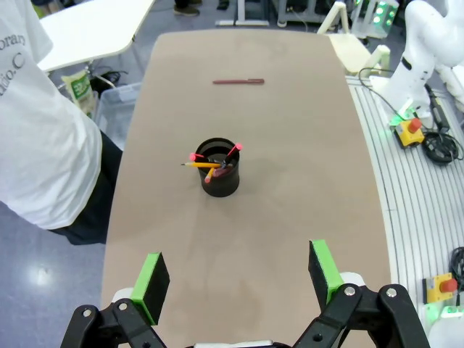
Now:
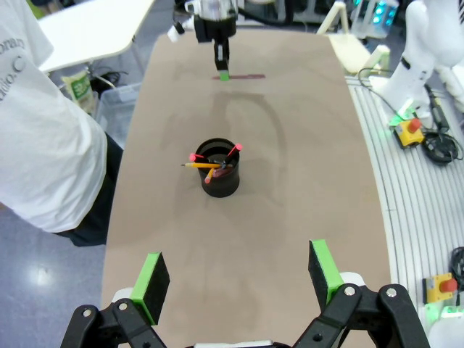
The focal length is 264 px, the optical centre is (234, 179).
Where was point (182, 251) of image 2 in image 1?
[182, 251]
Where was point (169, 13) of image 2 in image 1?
[169, 12]
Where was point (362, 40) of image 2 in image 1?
[362, 40]
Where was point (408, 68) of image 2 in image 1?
[409, 68]
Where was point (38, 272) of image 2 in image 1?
[38, 272]
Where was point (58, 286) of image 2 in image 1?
[58, 285]
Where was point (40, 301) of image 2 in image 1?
[40, 300]
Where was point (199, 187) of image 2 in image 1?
[199, 187]
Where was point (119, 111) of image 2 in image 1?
[119, 111]
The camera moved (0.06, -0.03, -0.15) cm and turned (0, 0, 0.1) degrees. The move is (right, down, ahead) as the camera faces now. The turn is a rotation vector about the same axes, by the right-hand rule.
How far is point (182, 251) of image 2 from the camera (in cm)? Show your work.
Match in image 1: (182, 251)
Lens distortion: small
Corrected for the turn = (182, 251) rotated by (0, 0, -0.1) degrees = (182, 251)
Parallax in x = 182 - 182 = 0 px, too small to triangulate
Depth ≈ 50.5 cm
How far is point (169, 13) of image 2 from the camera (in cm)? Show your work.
Match in image 1: (169, 12)
Lens distortion: too large to triangulate
Depth ≈ 249.1 cm
